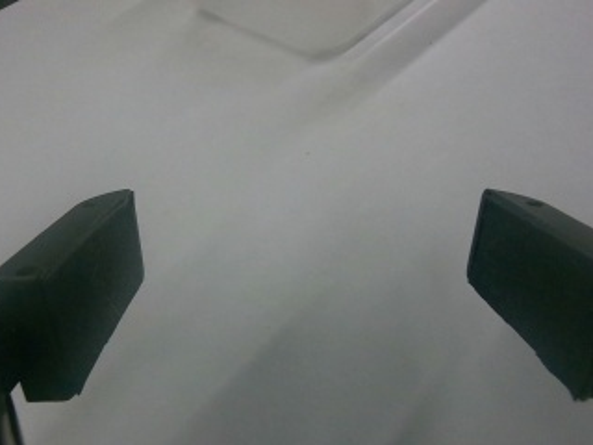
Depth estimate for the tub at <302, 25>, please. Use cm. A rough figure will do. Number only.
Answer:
23
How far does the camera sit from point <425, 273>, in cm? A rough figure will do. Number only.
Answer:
13
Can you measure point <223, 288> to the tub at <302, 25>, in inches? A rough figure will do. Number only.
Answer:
6
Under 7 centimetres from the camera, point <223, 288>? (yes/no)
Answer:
No.
